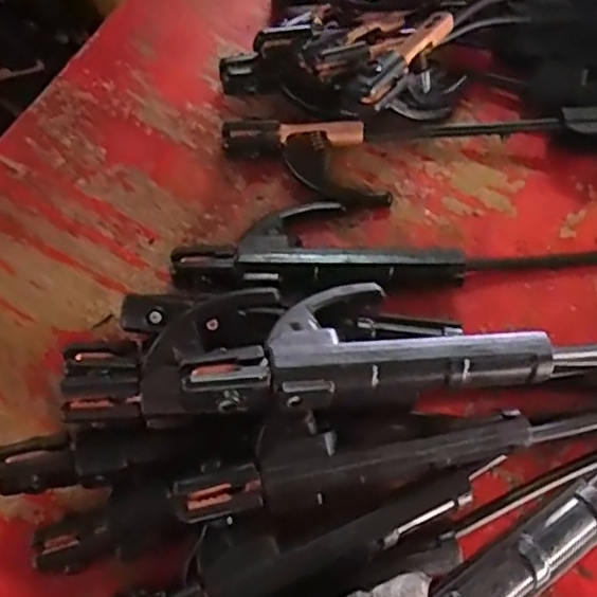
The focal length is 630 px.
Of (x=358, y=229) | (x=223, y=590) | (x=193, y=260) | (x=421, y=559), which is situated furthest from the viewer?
(x=358, y=229)

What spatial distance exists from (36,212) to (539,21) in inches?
15.96

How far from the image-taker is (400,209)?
0.470 m

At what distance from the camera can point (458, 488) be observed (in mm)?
362

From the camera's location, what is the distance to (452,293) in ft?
1.447

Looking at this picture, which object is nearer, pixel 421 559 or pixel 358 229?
pixel 421 559

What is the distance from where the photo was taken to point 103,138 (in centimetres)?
47.1

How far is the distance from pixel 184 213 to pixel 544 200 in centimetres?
27.1

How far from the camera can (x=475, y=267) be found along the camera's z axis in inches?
17.19

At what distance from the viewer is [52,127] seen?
1.541 feet

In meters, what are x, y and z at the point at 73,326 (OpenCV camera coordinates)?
(-0.150, 0.019, 0.422)

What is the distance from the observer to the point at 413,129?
48.9 centimetres

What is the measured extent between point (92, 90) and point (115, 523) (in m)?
0.314

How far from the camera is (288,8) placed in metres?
0.503

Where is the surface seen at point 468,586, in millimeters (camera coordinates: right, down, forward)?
(84, 143, 315)

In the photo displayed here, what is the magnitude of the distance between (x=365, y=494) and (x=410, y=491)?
2.9 cm

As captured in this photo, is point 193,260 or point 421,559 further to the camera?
point 193,260

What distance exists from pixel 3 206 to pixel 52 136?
6.6cm

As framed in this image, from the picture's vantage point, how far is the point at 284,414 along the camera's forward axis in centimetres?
31.5

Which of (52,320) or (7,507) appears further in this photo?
(52,320)

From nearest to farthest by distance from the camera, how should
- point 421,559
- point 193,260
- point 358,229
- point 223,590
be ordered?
1. point 223,590
2. point 421,559
3. point 193,260
4. point 358,229

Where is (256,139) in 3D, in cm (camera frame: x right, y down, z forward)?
(-3.0, -11.6, 46.2)

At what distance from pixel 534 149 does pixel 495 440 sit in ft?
0.822
